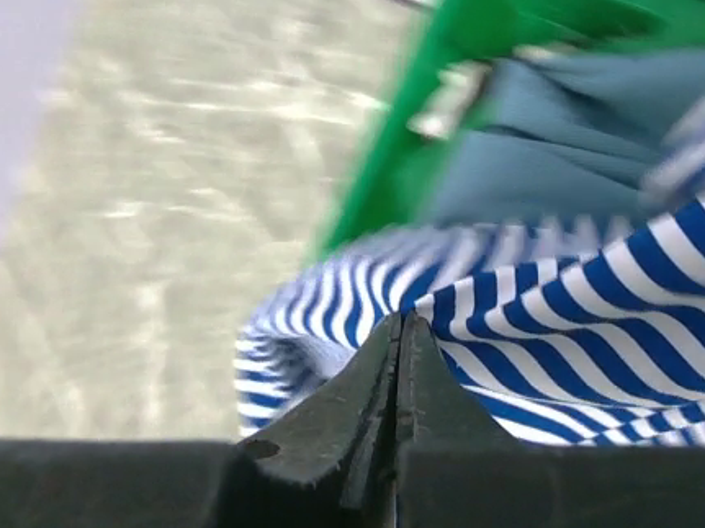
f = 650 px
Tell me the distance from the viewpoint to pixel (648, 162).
0.228 metres

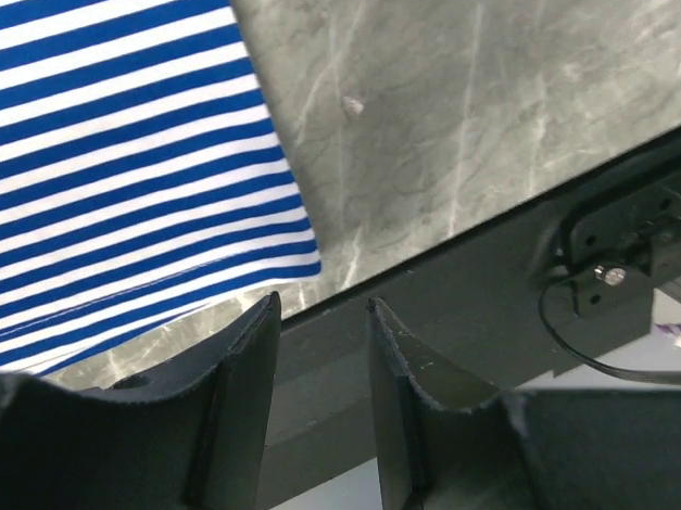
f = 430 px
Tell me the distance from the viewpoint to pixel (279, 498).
0.254 metres

